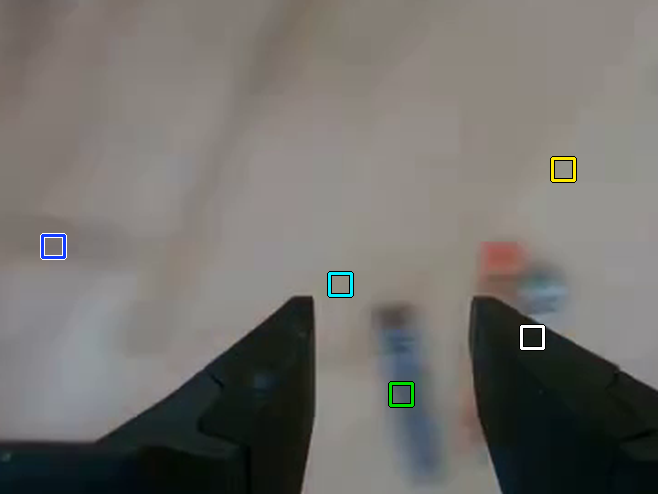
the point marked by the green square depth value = 22.0 cm
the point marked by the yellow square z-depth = 17.5 cm
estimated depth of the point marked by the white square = 8.5 cm
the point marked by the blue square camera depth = 17.6 cm
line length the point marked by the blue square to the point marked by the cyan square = 8.7 cm
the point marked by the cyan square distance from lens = 19.2 cm
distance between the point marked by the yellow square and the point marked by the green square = 10.0 cm
